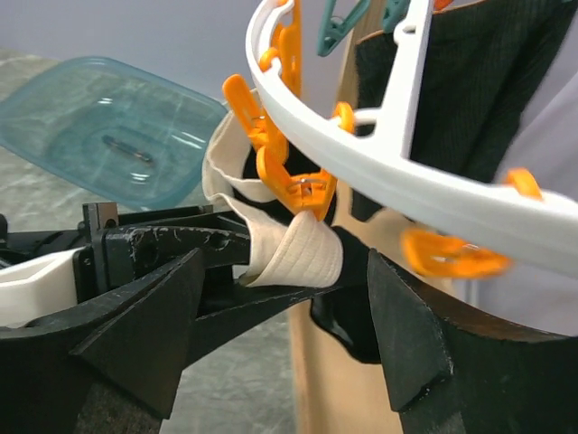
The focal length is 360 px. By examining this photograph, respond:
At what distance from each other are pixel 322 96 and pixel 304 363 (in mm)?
453

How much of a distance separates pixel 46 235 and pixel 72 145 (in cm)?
54.5

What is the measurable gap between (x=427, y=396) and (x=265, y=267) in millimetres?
102

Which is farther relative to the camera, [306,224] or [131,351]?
[306,224]

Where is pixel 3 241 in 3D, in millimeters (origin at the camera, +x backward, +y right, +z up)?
(-175, -147, -13)

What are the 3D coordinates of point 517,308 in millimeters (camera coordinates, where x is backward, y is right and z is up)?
(-478, 301, -127)

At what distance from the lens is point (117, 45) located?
2.237ft

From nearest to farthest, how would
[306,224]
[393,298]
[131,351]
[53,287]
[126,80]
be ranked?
[131,351], [393,298], [53,287], [306,224], [126,80]

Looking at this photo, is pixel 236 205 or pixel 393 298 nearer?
pixel 393 298

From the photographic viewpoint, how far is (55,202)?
0.592 meters

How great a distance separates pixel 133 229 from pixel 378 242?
491mm

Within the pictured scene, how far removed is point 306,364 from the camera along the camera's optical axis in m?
0.478

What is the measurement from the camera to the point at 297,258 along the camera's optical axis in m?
0.172

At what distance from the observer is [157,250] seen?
14.0 cm

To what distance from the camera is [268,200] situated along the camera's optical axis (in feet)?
0.671

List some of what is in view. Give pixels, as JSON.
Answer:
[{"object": "hanger", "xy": [379, 175]}]

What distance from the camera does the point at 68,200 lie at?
0.596 metres

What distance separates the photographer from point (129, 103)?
0.702 meters
